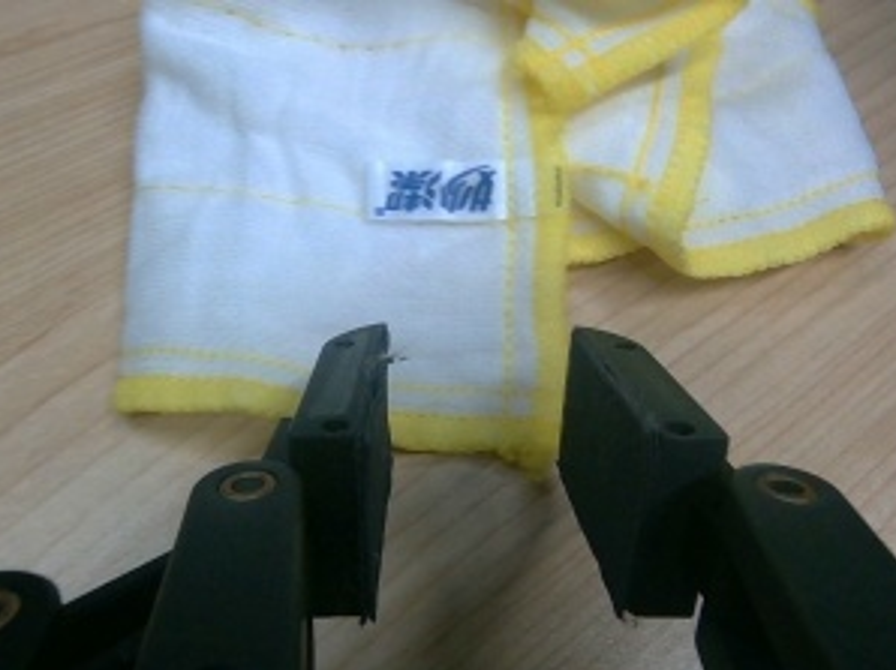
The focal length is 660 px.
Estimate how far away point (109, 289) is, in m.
0.134
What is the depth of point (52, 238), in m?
0.140
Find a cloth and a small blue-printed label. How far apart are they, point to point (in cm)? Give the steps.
Cloth: at (377, 136), depth ≈ 13.6 cm
Small blue-printed label: at (446, 190), depth ≈ 13.1 cm
Offset across the image ≈ 1.9 cm
Depth offset = 13.6 - 13.1 = 0.5 cm
Straight-line distance = sqrt(offset across the image^2 + depth offset^2) = sqrt(1.9^2 + 0.5^2) = 2.0 cm
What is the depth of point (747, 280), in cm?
13.5
